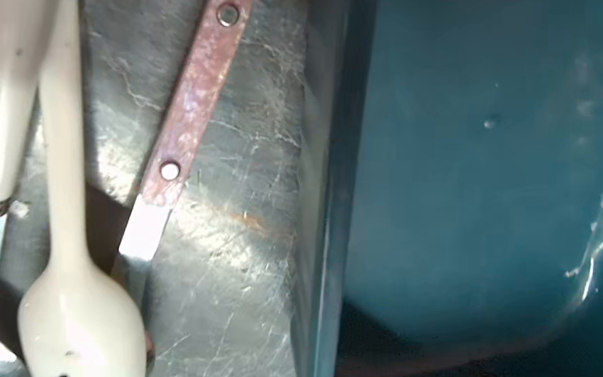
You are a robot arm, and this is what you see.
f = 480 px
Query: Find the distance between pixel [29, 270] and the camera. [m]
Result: 0.16 metres
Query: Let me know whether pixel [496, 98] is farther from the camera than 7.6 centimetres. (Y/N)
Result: Y
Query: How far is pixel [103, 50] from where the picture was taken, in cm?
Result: 13 centimetres
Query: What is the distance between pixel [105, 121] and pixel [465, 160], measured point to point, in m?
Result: 0.12 metres
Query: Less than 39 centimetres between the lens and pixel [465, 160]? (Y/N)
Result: Y
